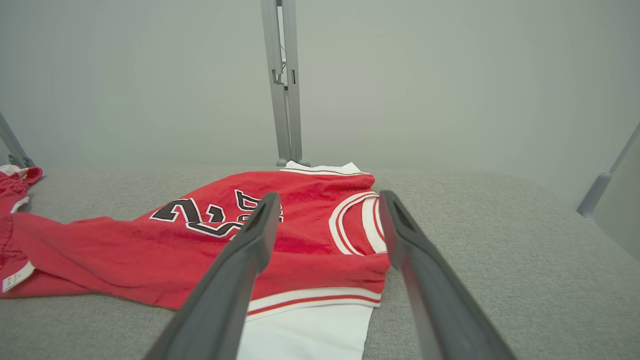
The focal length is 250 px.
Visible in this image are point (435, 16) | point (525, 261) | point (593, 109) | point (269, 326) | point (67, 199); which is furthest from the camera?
point (593, 109)

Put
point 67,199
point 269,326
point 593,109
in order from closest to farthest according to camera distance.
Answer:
point 269,326
point 67,199
point 593,109

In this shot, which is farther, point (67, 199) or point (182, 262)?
point (67, 199)

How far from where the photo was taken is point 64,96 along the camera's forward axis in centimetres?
73.0

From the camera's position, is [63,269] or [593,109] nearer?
[63,269]

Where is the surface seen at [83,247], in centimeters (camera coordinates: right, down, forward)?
(-23.2, 6.7, 23.4)

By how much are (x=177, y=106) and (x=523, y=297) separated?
2.806 ft

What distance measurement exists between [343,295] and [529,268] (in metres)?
0.21

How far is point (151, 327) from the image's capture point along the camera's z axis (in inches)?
8.27

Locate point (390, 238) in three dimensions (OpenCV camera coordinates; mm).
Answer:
(26, 21, 88)

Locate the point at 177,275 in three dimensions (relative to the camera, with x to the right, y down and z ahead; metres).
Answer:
(-0.134, 0.091, 0.232)

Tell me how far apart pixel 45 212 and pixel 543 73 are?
1.05 m

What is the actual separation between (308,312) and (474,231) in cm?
23.7

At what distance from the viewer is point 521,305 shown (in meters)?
0.23

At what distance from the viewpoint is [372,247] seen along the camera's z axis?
0.28 metres

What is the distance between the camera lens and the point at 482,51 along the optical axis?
0.59 metres

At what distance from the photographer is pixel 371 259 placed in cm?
21.5

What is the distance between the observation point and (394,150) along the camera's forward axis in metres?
0.74

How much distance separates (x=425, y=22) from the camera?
57.1 cm

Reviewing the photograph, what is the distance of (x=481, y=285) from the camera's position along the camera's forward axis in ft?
0.81

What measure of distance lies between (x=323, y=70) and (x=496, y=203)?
1.625 feet

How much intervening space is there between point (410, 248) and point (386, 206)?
0.071ft

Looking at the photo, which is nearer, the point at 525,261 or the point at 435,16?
the point at 525,261
